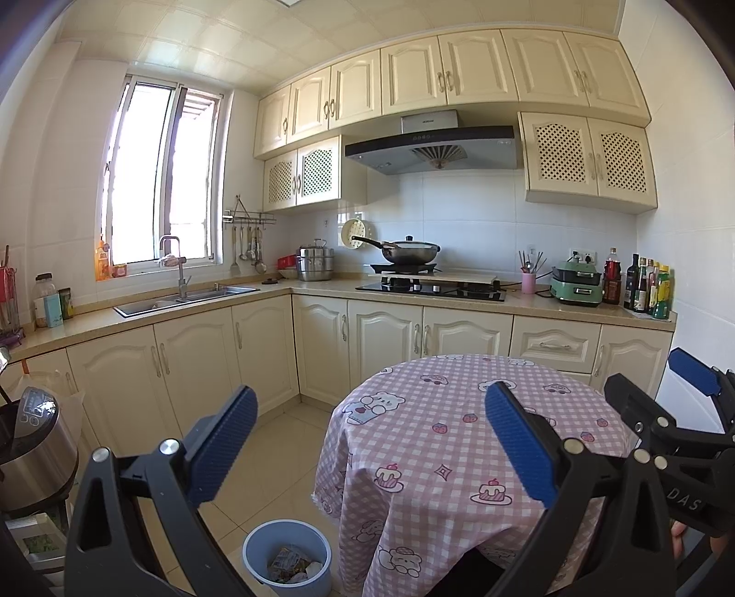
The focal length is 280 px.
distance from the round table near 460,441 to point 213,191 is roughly 2.17 m
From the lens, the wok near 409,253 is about 1.51 m away.
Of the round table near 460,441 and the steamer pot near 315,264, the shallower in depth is the round table.
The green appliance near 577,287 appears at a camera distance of 1.01 m.
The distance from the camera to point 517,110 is 1.06 m.
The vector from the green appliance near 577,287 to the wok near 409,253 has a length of 0.89 m.
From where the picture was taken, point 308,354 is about 1.70 m away.
